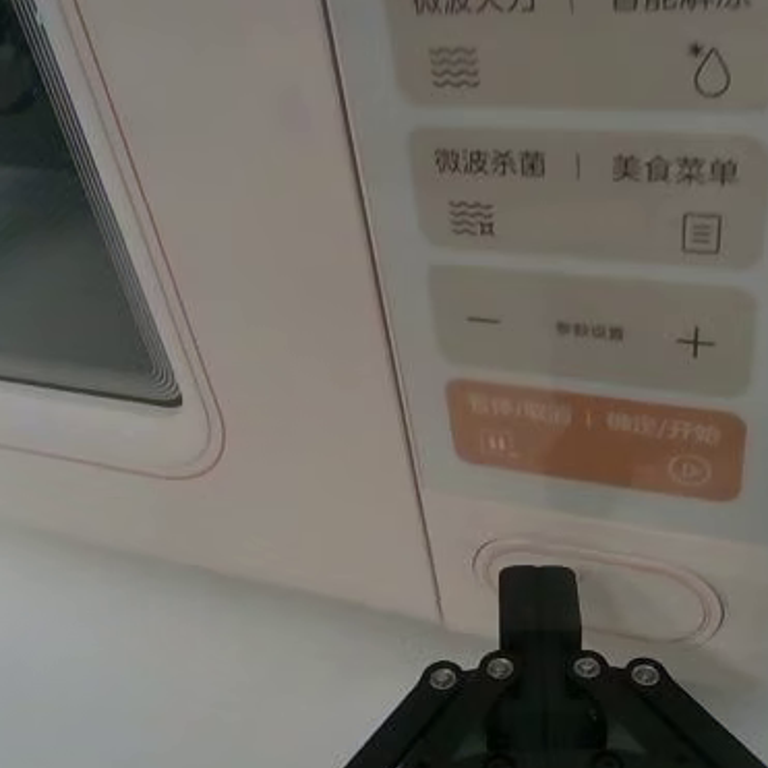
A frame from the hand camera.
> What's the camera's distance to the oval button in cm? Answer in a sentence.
Its depth is about 17.9 cm.
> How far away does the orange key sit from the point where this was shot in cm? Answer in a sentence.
I'd estimate 16.1 cm.
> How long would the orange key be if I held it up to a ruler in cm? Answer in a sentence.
I'd say 5.8 cm.
